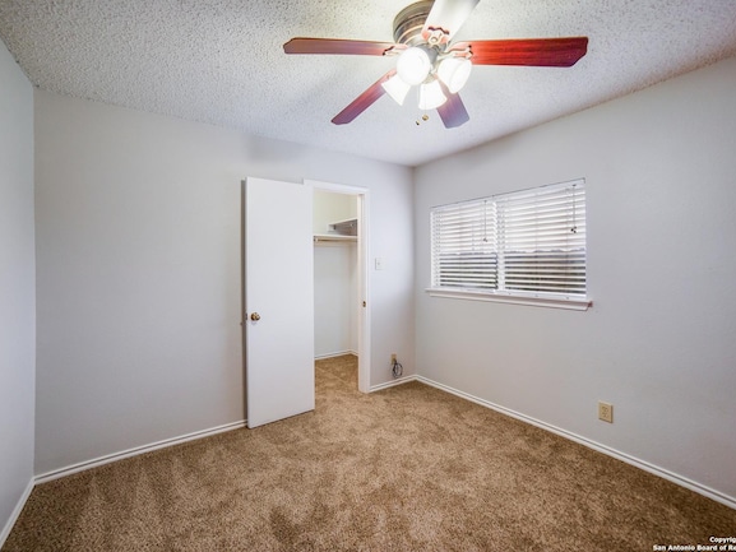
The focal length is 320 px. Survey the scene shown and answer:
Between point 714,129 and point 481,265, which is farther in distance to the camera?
point 481,265

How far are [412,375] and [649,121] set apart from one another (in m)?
2.93

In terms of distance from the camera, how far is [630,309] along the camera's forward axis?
7.10 ft

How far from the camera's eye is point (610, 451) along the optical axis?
2242 mm

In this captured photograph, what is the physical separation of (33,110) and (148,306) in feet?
4.47

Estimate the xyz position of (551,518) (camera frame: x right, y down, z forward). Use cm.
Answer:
(94, 124, 168)

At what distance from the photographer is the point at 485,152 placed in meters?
2.98

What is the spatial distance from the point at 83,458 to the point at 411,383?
2.82 m

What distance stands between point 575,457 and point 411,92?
2.65m

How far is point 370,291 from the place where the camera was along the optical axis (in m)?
3.34

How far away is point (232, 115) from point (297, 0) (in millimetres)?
1213

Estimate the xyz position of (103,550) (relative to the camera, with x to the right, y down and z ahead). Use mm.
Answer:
(-1228, 1273, 1443)

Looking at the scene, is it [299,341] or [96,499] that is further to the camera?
[299,341]

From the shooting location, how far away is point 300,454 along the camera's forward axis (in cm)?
221

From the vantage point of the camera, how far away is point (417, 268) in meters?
3.68

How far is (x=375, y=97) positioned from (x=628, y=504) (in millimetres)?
2511

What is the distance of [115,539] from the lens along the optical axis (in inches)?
58.9

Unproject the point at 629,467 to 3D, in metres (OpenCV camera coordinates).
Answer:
(1.66, 1.22, 2.11)

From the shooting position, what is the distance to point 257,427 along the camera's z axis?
2580 mm

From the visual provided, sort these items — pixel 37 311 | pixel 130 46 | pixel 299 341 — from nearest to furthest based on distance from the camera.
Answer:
pixel 130 46, pixel 37 311, pixel 299 341

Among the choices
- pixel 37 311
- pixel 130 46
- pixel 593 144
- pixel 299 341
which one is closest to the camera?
pixel 130 46

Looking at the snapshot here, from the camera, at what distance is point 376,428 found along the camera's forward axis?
2576 millimetres

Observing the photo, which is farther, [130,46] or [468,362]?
[468,362]
